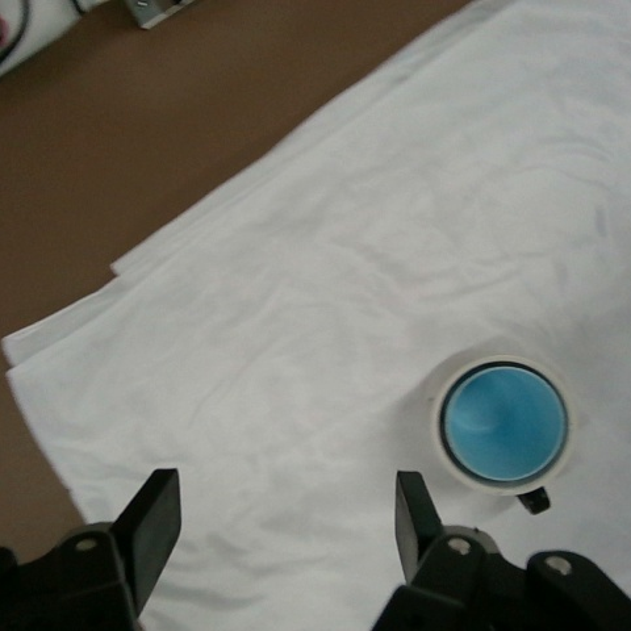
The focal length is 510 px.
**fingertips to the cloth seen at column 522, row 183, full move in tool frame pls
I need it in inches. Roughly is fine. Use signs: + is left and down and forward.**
[-7, -6, 11]

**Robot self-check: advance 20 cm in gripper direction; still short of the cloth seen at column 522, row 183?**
yes

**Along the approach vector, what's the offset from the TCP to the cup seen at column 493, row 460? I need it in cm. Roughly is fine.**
19

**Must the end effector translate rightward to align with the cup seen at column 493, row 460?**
yes

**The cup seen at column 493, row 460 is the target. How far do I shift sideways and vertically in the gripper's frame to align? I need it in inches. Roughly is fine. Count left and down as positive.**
[-5, 2]

